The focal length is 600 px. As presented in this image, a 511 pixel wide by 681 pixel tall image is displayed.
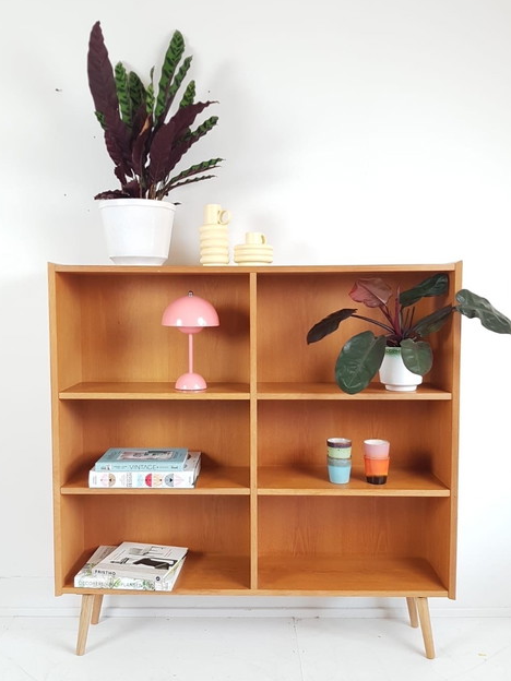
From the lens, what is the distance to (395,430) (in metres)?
2.27

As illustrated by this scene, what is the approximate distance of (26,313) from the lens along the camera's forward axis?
7.48 ft

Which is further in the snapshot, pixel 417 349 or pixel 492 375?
pixel 492 375

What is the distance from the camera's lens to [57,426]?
6.43ft

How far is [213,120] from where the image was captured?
2024 mm

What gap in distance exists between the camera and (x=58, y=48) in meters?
2.22

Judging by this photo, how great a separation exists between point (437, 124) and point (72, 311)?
1.51 meters

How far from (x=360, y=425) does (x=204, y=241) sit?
2.95 ft

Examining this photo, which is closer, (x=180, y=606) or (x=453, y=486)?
(x=453, y=486)

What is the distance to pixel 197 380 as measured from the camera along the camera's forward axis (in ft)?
6.60

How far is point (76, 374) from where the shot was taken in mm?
2189

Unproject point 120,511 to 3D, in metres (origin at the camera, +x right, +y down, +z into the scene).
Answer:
(-0.52, 0.66, 2.30)

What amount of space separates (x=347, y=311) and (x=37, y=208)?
1228 mm

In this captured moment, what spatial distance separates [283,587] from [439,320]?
1.03 meters

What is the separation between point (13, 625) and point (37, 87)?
2027 mm

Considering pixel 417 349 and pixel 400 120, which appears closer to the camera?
pixel 417 349

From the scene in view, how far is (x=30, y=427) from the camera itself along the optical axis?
7.55 ft

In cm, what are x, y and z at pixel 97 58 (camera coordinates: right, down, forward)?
(-50, -89, 189)

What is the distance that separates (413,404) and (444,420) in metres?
0.23

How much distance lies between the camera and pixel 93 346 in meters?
2.25

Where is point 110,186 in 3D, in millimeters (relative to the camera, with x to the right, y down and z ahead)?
(-545, -582, 2249)
